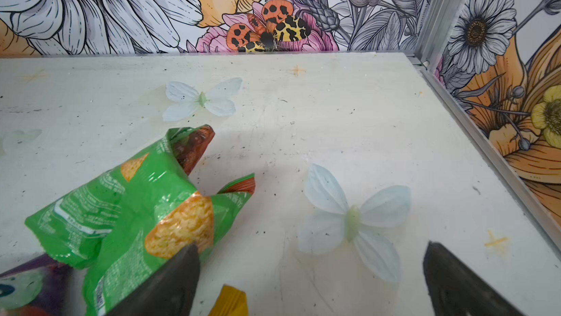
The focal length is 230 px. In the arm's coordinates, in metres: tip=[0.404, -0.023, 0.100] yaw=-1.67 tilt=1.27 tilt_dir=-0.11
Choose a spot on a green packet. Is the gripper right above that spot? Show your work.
Green packet: at (71, 225)
Going straight down, the gripper lands at: (305, 308)
Gap right in the picture ≈ -0.156 m
Gap up in the picture ≈ 0.035 m
Picture right, in the arm's axes = (cos(yaw), sin(yaw)) = (cos(-1.67), sin(-1.67)) = (-0.099, -0.995)
Picture up, in the arm's axes = (-sin(yaw), cos(yaw)) = (0.995, -0.099)
Move = gap right × picture right + gap up × picture up = -0.156 × (-0.099, -0.995) + 0.035 × (0.995, -0.099) = (0.050, 0.152) m
New position = tip + move = (0.404, -0.023) + (0.050, 0.152) = (0.454, 0.129) m
Length of the move = √(0.050² + 0.152²) = 0.160 m
Lined up (within 0.02 m)? 0.160 ≥ 0.02, so no
